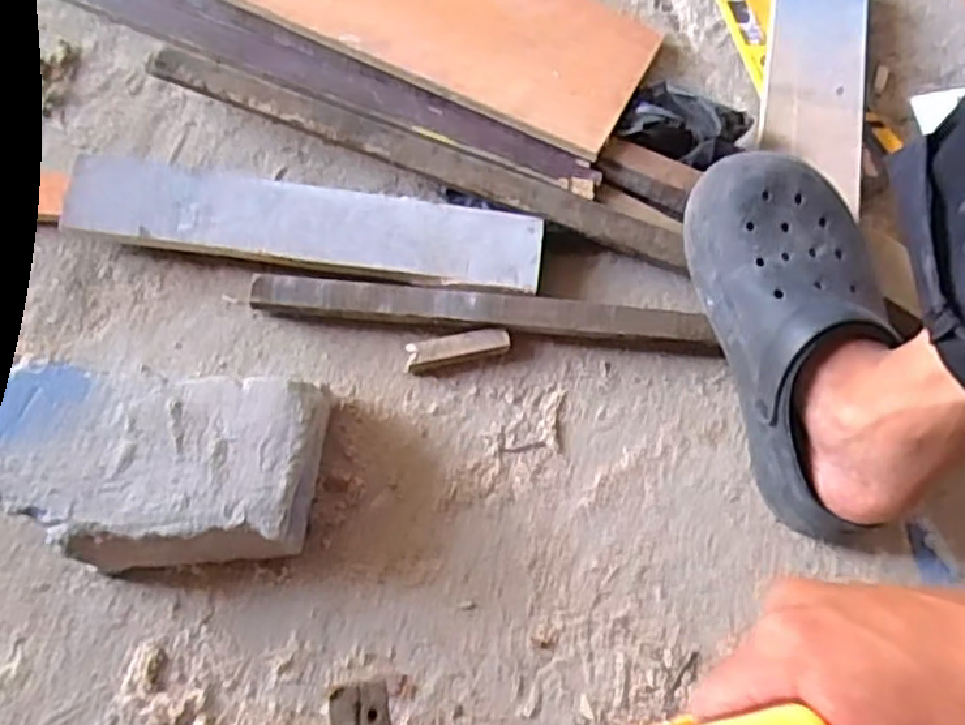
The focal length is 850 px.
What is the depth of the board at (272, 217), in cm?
64.7
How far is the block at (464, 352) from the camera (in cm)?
63.5
